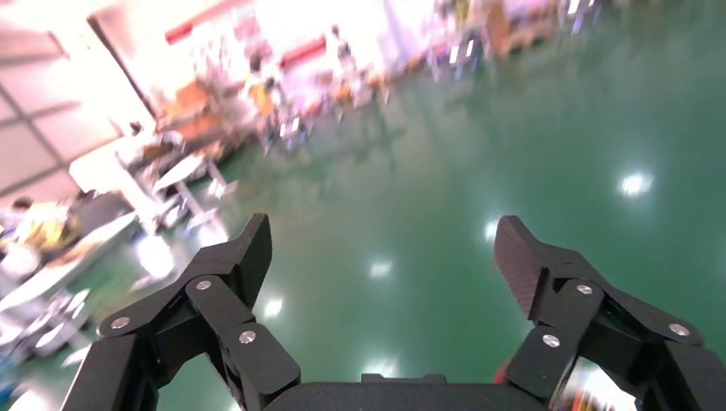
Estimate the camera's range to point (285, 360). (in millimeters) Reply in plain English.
82 millimetres.
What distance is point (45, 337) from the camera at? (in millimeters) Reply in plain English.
Estimated at 3151 millimetres.
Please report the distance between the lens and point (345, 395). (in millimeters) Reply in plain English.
It's roughly 68 millimetres from the lens.
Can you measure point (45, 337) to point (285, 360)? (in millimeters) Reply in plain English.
Roughly 4221 millimetres in a straight line.
